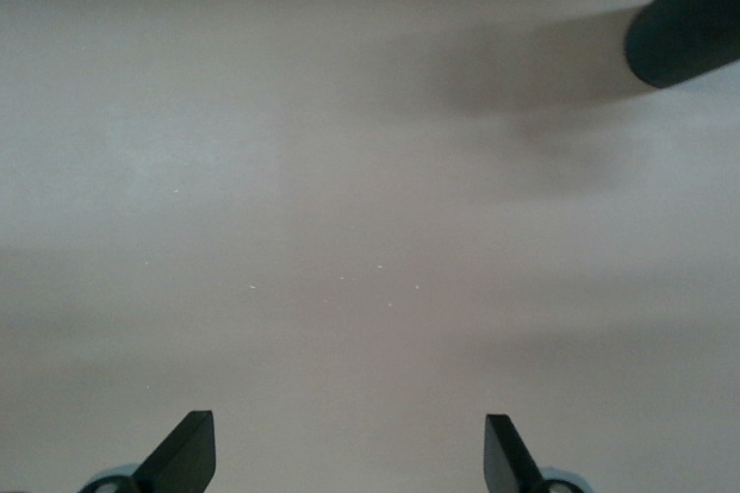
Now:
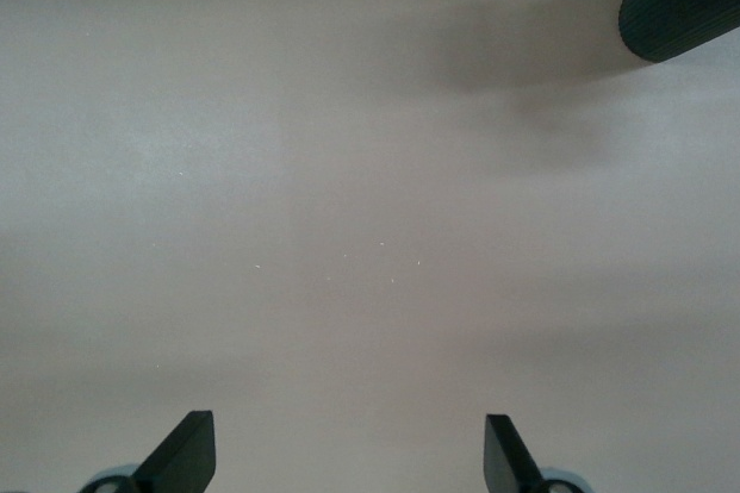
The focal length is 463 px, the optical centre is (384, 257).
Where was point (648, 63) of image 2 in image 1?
[655, 89]
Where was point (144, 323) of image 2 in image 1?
[134, 343]
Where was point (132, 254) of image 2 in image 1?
[124, 272]
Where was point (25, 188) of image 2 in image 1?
[15, 203]
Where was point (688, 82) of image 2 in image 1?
[694, 109]
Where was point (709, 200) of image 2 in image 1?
[715, 228]
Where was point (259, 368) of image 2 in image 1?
[251, 392]
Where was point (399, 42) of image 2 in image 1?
[402, 62]
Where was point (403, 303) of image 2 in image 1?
[401, 327]
